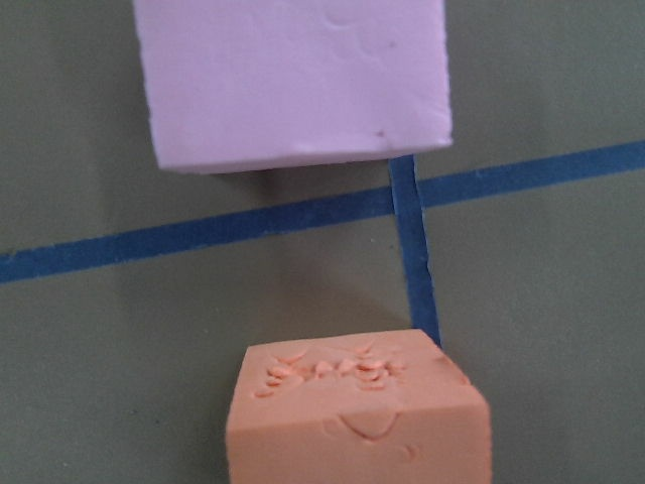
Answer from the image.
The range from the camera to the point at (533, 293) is 166 mm.
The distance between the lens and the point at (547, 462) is 175 mm.
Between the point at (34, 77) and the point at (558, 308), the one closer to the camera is the point at (34, 77).
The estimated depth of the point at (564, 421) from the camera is 174 mm.
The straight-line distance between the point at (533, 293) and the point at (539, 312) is 7 mm.
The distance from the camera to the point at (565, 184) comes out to 162 mm.
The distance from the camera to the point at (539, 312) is 167 mm.
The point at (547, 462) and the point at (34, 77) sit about 220 mm from each other.
